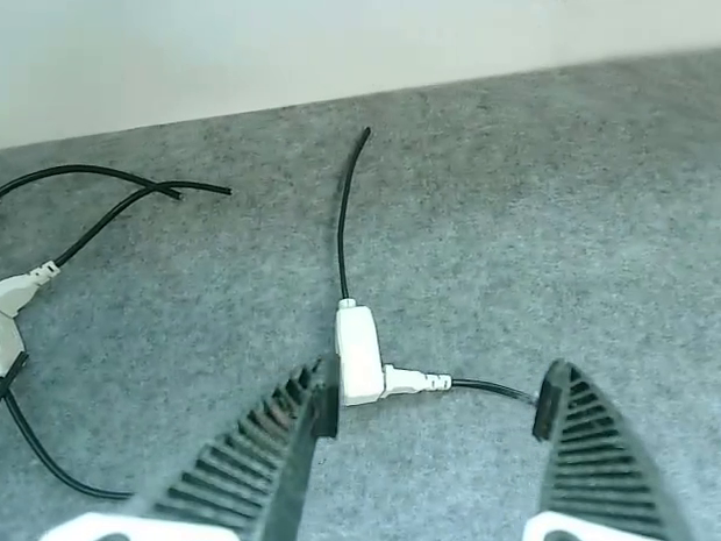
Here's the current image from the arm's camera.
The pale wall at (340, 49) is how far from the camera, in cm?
34.2 cm

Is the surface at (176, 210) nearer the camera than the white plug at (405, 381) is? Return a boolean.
false

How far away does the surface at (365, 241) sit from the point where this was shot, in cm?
33.2 cm

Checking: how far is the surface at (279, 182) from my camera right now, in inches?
13.8 in

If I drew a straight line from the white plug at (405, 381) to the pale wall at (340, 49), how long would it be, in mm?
215 mm

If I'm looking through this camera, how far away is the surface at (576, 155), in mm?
346 mm

